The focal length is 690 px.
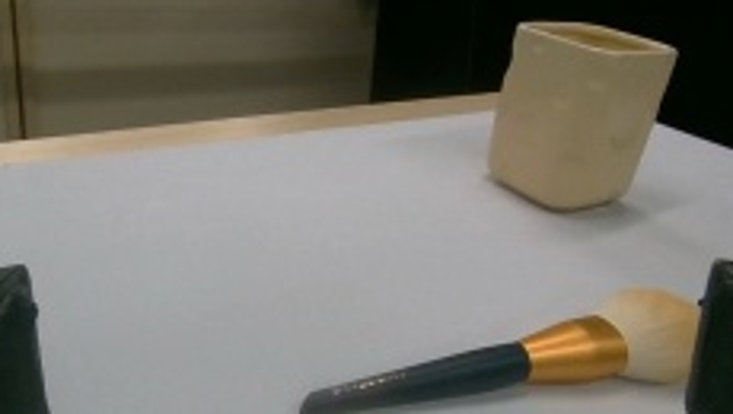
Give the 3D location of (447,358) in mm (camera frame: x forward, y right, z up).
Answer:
(283, 32, -62)

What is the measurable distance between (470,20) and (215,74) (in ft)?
2.041

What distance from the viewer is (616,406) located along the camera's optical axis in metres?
0.294

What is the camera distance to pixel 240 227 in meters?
0.388

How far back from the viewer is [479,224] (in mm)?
439

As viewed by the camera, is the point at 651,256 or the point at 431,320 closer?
the point at 431,320

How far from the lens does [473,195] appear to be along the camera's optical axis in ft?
1.577

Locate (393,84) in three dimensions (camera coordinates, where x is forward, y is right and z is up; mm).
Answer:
(1591, 56, 274)

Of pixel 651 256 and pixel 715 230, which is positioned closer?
pixel 651 256

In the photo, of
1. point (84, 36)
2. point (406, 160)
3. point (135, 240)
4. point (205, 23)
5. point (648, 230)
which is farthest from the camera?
point (205, 23)

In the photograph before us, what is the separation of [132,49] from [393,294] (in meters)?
1.378

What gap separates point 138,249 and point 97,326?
0.070 m

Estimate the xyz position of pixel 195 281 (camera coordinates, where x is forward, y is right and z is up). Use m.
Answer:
(0.330, -0.083, -0.037)

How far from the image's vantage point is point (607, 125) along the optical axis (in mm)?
450

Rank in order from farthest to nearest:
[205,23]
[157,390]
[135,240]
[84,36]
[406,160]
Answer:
[205,23] > [84,36] > [406,160] > [135,240] > [157,390]

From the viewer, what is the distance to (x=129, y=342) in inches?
10.98

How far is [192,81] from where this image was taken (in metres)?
1.675

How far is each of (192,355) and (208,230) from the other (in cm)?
11.3

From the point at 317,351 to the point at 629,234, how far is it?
0.257 metres

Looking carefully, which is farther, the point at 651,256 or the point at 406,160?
the point at 406,160

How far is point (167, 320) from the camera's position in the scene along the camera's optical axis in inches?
11.70

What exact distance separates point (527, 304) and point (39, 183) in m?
0.289

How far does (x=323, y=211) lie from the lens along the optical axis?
424 millimetres
